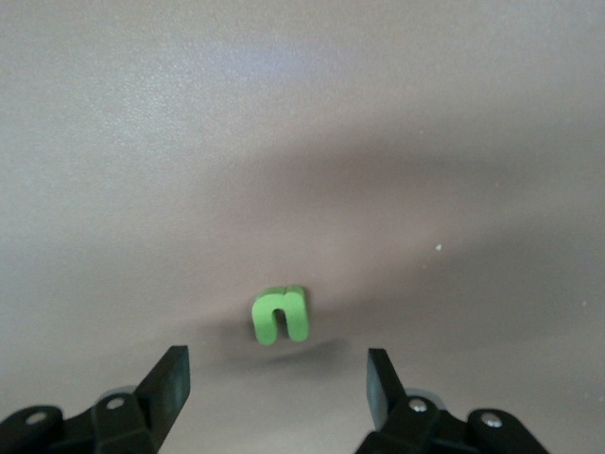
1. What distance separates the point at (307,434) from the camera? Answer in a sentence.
From the viewpoint of this photo, the point at (307,434) is 18.4 cm away.
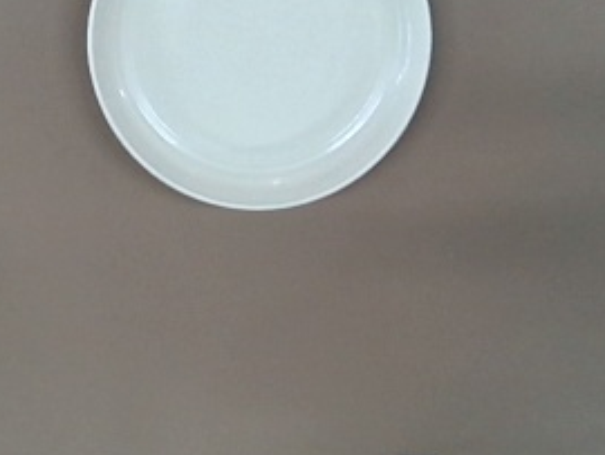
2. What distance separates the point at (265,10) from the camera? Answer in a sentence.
From the viewpoint of this photo, the point at (265,10) is 50.9 cm away.
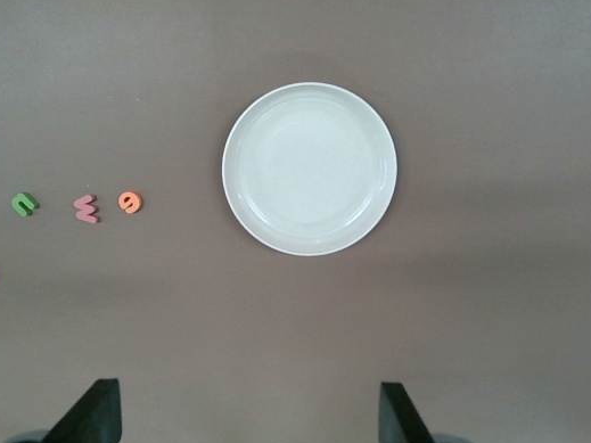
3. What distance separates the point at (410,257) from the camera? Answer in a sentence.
From the viewpoint of this photo, the point at (410,257) is 55.8 cm away.
